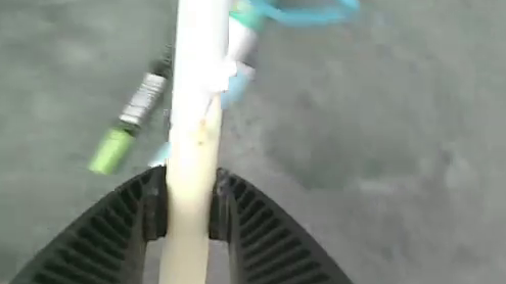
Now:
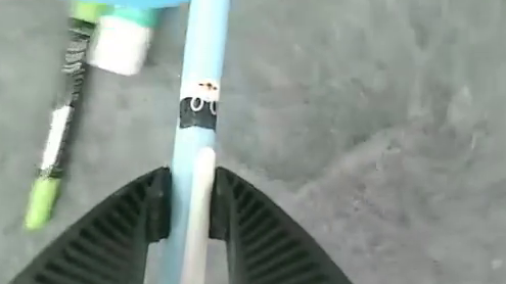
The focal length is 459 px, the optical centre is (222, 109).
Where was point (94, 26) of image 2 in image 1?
hidden
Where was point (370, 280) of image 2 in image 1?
out of view
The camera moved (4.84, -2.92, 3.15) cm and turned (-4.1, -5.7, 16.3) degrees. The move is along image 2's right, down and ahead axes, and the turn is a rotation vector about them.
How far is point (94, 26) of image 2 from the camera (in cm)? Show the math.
Match in image 1: hidden, so can't triangulate
Depth ≈ 20.9 cm
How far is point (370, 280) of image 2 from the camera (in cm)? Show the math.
Match in image 1: out of view, so can't triangulate
Depth ≈ 23.7 cm
